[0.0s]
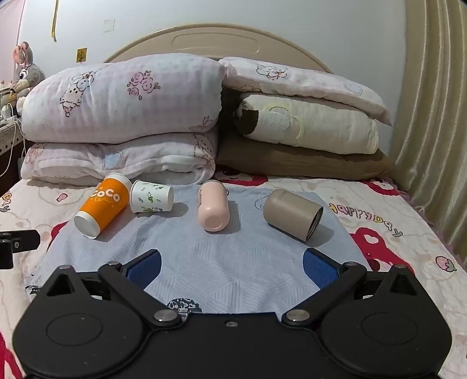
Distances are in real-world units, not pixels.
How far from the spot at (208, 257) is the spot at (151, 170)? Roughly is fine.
roughly 31 cm
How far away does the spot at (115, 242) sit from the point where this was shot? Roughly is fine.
37 cm or so.
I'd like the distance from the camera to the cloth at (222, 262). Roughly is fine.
The depth is 35 cm.
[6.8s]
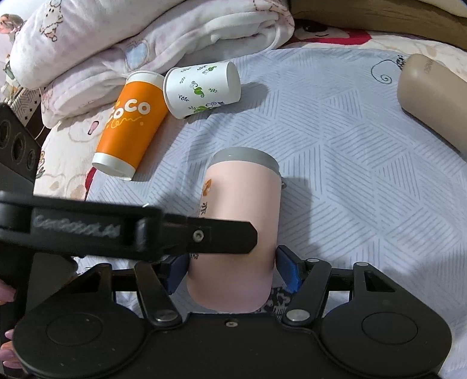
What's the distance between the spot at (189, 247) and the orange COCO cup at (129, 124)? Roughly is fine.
Approximately 21 cm.
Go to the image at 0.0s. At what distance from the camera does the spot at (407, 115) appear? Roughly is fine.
Depth: 92 cm.
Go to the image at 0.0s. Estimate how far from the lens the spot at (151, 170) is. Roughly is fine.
I'd estimate 56 cm.
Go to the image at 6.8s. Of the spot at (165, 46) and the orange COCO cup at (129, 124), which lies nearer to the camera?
Looks like the orange COCO cup at (129, 124).
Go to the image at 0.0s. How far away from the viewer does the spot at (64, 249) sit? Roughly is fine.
Close to 32 cm.
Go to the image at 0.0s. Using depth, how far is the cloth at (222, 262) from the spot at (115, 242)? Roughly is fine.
About 20 cm apart.
